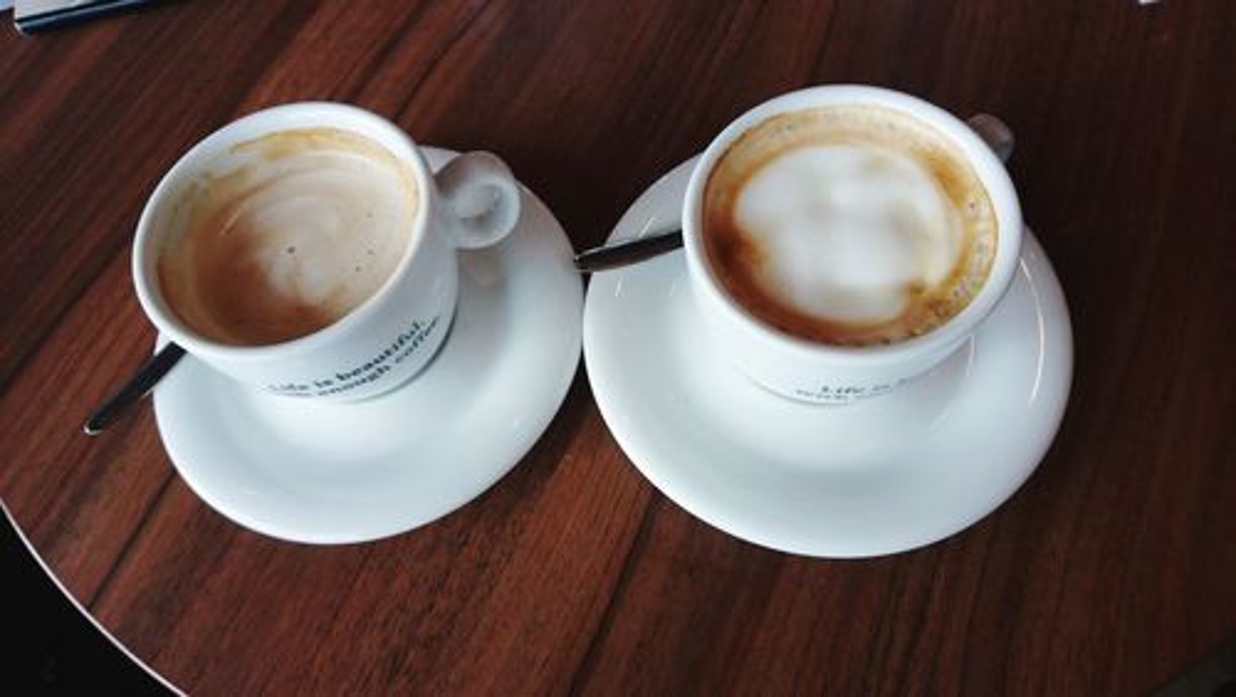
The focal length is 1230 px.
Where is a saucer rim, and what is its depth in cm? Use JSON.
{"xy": [812, 540], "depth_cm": 34.4}
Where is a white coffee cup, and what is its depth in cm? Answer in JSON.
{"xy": [386, 310], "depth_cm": 33.8}
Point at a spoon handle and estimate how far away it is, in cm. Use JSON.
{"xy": [629, 250], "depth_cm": 38.5}
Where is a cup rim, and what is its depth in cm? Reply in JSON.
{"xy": [878, 349], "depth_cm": 32.5}
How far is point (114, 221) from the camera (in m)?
0.445
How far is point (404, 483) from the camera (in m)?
0.365
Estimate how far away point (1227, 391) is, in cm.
38.5
